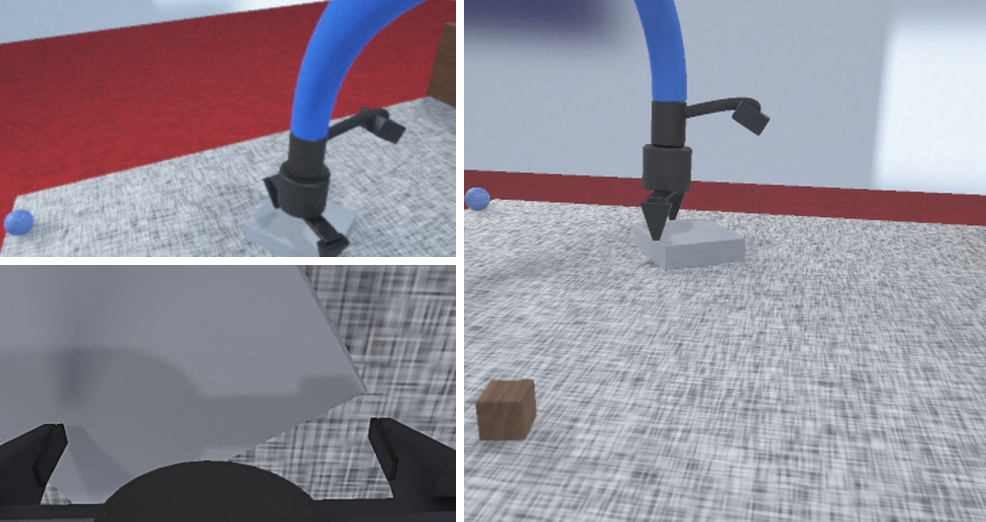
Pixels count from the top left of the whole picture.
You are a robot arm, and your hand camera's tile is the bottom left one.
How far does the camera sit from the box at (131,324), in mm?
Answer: 147 mm from the camera.
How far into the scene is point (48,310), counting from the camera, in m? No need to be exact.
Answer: About 0.14 m from the camera.
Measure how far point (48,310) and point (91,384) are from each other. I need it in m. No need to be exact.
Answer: They're about 0.03 m apart.
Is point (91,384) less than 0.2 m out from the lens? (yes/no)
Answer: Yes.
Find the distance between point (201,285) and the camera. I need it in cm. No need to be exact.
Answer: Approximately 14 cm.
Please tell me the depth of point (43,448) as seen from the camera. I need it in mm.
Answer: Maybe 147 mm.
